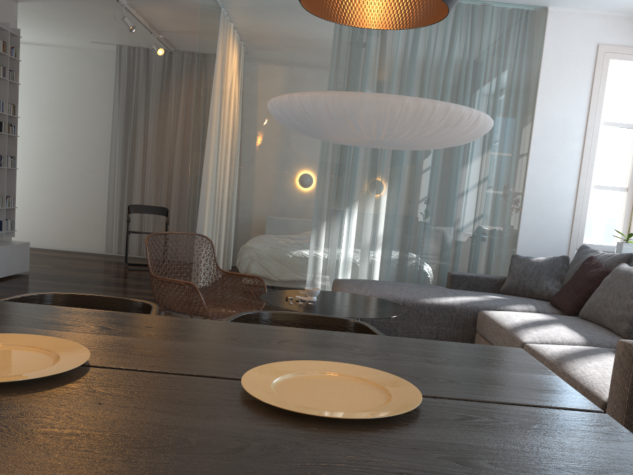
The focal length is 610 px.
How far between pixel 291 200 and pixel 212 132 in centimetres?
88

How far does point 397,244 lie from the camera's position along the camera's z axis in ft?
17.4

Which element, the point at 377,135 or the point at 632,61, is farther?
the point at 632,61

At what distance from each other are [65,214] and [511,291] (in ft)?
21.0

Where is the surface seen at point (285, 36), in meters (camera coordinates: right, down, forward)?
(-0.26, -1.67, 5.20)

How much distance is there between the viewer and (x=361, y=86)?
17.1 feet

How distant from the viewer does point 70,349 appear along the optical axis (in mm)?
1296

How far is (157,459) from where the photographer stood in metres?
0.83

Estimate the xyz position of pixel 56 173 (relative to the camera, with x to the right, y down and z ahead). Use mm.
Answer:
(-3613, -876, 8606)

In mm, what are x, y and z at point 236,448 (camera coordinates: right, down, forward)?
(-119, 314, 893)

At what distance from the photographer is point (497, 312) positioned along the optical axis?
401 centimetres

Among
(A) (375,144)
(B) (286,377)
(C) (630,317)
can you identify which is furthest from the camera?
(A) (375,144)

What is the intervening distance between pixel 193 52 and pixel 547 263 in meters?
5.44

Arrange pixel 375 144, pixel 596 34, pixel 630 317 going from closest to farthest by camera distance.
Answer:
pixel 630 317
pixel 375 144
pixel 596 34

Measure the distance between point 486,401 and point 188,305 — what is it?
9.76ft

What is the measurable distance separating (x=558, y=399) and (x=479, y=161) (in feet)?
13.7

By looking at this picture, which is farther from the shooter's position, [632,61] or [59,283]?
[59,283]

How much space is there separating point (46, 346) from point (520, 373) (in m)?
1.10

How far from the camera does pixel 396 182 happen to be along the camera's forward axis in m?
5.26

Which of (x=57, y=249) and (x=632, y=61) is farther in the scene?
(x=57, y=249)

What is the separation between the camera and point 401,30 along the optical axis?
204 inches

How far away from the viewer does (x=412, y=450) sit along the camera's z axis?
3.09 feet

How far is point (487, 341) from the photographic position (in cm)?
388
